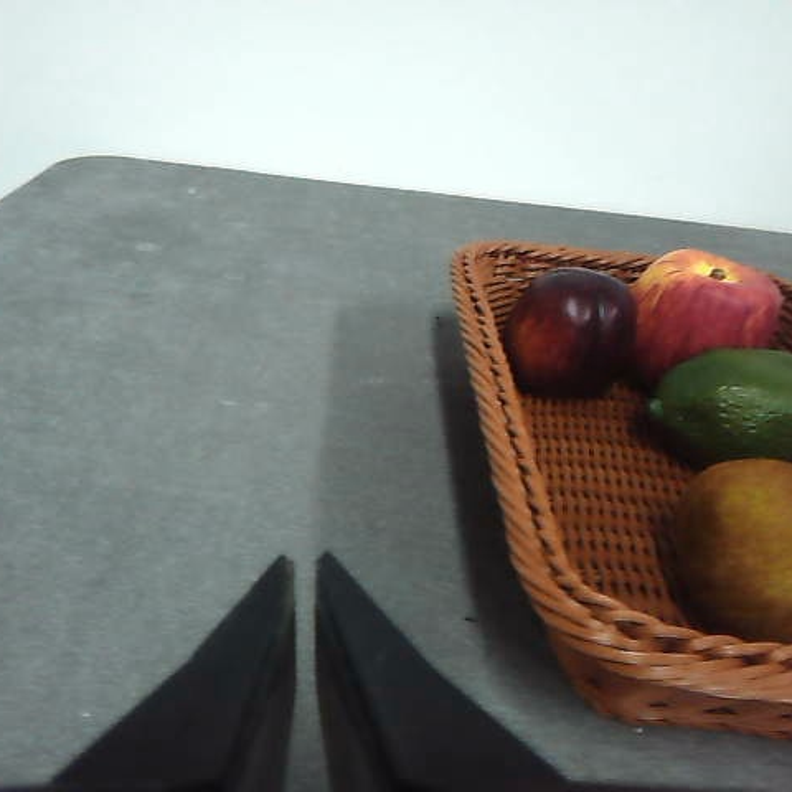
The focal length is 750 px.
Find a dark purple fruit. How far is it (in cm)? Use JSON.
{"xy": [570, 325], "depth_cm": 35.8}
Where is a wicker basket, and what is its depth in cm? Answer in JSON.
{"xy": [543, 497], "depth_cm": 23.6}
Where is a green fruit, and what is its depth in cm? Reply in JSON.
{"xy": [741, 403], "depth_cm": 31.9}
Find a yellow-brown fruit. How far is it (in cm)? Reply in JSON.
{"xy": [751, 550], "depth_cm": 24.9}
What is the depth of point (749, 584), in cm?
24.6
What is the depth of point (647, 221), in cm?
68.7
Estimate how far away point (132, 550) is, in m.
0.284
